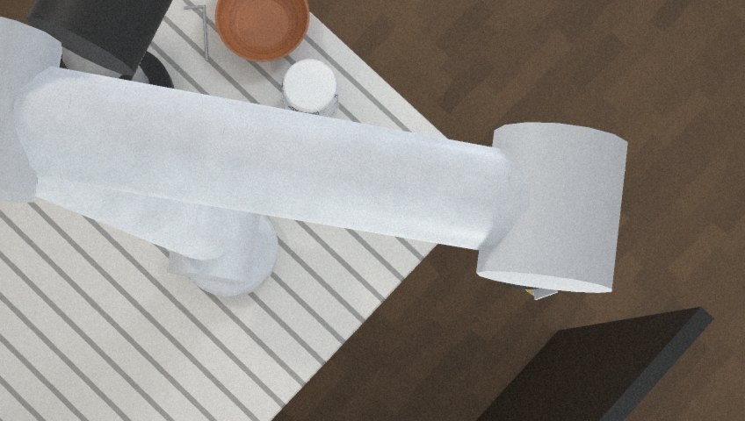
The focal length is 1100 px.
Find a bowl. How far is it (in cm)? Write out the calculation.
Location: (262, 27)
Edge pixels: (217, 31), (307, 31)
Apparent size = 307 - 217 = 90 px
Physical size: about 11.9 cm
Depth = focal length * physical size / apparent size = 1100 * 11.9 / 90 = 145.4 cm
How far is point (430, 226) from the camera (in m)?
0.746
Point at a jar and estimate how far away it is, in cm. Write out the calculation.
Location: (311, 89)
Edge pixels: (282, 81), (337, 91)
Apparent size = sqrt((337 - 282)^2 + (91 - 81)^2) = 56 px
Physical size: about 7.0 cm
Depth = focal length * physical size / apparent size = 1100 * 7.0 / 56 = 137.5 cm
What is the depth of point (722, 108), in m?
2.145
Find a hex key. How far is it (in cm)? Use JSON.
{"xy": [204, 25], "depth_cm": 148.9}
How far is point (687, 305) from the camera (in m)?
2.089
